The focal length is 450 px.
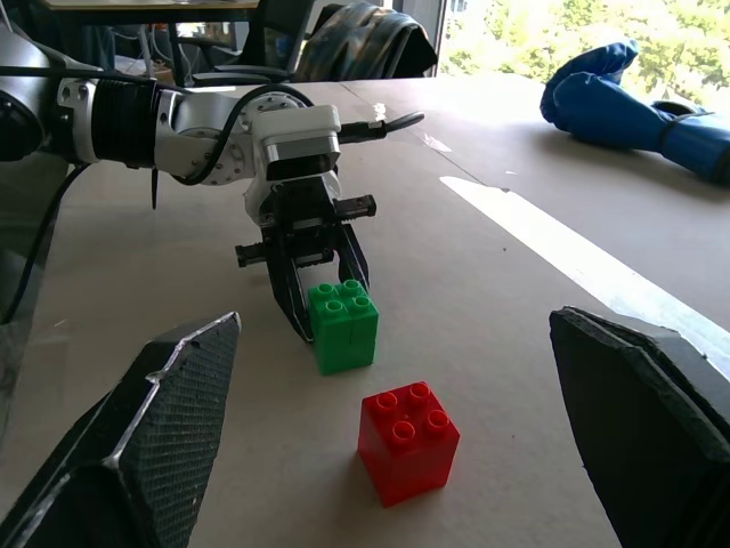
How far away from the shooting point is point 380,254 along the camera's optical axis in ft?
1.162

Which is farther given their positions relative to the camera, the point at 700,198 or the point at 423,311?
the point at 700,198

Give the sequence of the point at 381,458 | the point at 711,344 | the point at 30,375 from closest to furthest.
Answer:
the point at 381,458 → the point at 30,375 → the point at 711,344

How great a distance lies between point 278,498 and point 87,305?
0.578ft

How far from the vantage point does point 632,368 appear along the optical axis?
0.230 ft

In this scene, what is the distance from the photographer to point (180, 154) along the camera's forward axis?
1.066 feet

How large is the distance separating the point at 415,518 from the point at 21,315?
0.826ft

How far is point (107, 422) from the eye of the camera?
6.1 centimetres

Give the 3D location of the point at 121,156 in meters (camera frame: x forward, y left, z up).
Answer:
(0.323, 0.169, 0.085)

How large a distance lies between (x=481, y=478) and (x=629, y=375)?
153 mm

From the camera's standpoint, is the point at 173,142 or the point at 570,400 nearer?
the point at 570,400

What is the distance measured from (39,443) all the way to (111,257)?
0.487 ft

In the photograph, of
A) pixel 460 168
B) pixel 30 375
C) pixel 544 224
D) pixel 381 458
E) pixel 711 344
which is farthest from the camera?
pixel 460 168

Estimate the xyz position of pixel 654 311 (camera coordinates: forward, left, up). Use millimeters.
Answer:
(318, -207, -24)

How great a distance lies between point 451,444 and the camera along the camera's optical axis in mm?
179

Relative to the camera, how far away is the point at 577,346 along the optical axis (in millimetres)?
88

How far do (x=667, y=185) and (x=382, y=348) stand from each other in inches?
17.32

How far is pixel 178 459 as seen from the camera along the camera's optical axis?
0.233ft

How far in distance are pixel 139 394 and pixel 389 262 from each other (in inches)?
11.31

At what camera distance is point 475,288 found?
324 mm

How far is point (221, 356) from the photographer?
3.56 inches

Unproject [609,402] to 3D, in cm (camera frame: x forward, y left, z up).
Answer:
(7.6, -4.2, -2.1)

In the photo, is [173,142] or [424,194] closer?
[173,142]
